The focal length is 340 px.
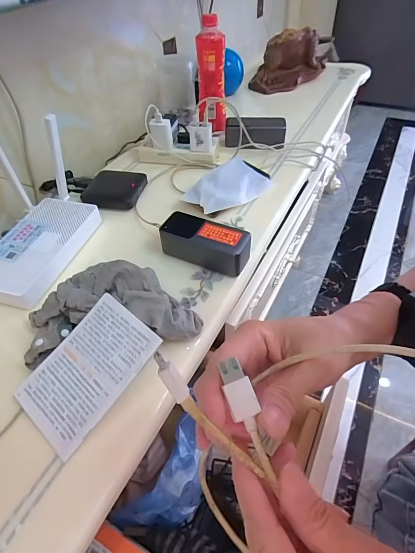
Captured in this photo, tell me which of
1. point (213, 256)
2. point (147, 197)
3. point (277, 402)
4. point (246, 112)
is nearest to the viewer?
point (277, 402)

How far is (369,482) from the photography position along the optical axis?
0.732m

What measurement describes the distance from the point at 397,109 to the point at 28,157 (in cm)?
225.8

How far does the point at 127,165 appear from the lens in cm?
73.3

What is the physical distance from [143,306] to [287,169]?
46.5 centimetres

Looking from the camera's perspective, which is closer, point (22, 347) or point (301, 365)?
point (301, 365)

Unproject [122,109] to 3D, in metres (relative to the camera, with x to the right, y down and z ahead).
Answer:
(-0.203, -0.402, 0.807)

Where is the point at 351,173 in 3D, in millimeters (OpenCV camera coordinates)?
(710, -508, 1650)

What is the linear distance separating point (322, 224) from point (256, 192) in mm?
812

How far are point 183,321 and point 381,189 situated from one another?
1471mm

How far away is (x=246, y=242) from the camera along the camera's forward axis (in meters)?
0.476

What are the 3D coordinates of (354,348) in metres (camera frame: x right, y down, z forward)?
(0.080, 0.039, 0.183)

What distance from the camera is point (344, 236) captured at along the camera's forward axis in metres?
1.312

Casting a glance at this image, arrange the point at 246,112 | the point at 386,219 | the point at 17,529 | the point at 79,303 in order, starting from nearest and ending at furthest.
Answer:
the point at 17,529, the point at 79,303, the point at 246,112, the point at 386,219

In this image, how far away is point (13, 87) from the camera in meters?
0.553

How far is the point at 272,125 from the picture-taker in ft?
2.392

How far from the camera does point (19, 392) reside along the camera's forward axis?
1.254 ft

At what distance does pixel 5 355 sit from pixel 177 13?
3.537 ft

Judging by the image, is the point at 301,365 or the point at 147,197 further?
the point at 147,197

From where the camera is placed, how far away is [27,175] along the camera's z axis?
0.633 metres

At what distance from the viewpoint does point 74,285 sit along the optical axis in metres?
0.453

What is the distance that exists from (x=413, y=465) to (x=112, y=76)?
86.9 cm

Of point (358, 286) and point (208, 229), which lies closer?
point (208, 229)
